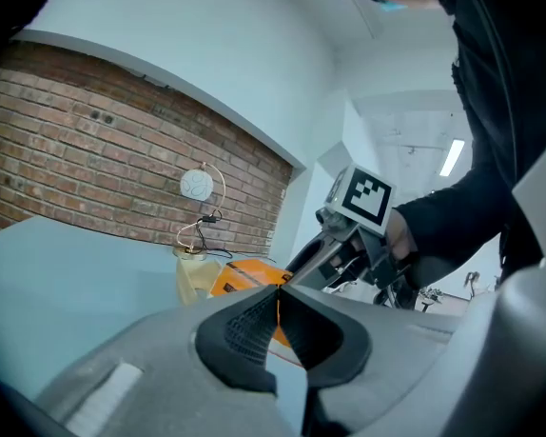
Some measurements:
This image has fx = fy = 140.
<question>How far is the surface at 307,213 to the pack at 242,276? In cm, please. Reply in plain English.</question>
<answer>They're about 84.4 centimetres apart.</answer>
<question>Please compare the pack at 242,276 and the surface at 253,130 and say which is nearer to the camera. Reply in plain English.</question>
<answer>It's the pack at 242,276.</answer>
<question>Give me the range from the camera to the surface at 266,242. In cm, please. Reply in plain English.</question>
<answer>Approximately 103.5 centimetres.</answer>
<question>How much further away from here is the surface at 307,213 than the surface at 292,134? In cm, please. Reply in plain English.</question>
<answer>by 13.5 centimetres</answer>
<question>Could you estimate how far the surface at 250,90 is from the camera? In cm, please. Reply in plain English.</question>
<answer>Roughly 57.9 centimetres from the viewpoint.</answer>
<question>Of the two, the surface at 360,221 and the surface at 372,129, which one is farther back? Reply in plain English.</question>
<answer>I think the surface at 372,129.</answer>
